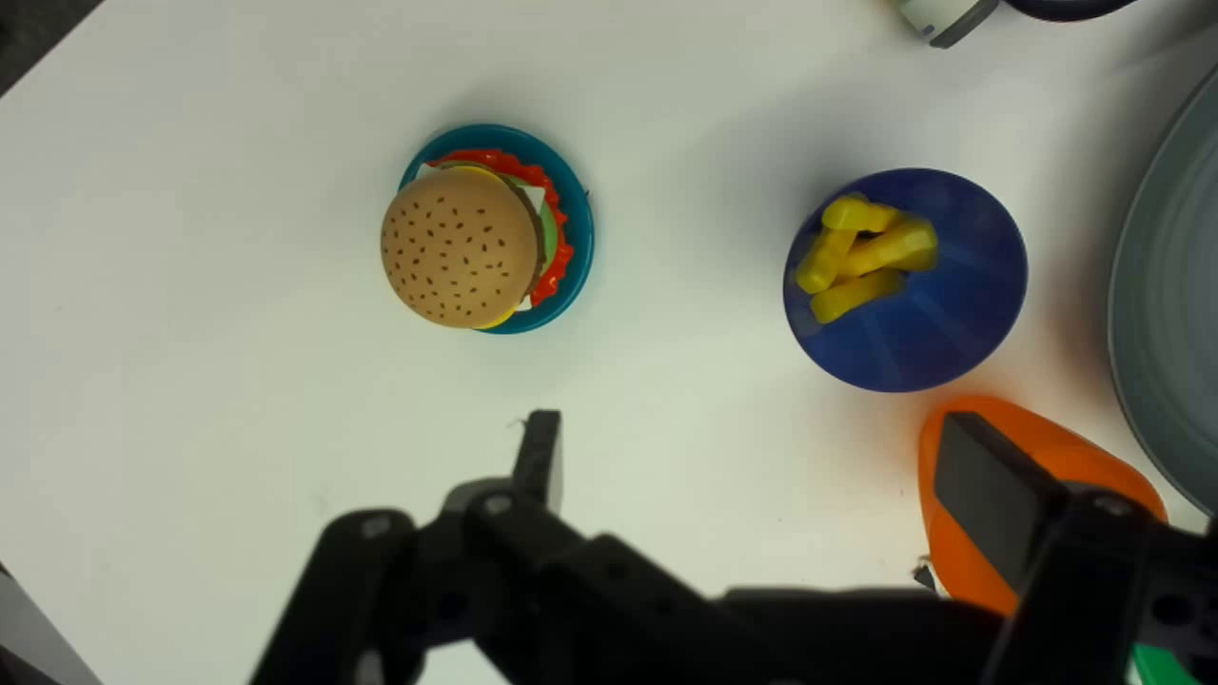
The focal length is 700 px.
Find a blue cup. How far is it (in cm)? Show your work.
Pixel: (943, 324)
Edge pixels: (905, 168), (905, 392)
Span in the image = 392 - 168 = 224 px
Real span ~ 8.4 cm
Depth = focal length * real span / span in the image = 700 * 8.4 / 224 = 26.2 cm
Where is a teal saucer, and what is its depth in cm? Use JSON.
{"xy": [579, 228], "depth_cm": 31.9}
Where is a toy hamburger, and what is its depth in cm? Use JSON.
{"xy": [459, 250], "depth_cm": 27.4}
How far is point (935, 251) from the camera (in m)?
0.276
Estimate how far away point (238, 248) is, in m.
0.369
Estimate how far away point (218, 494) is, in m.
0.427
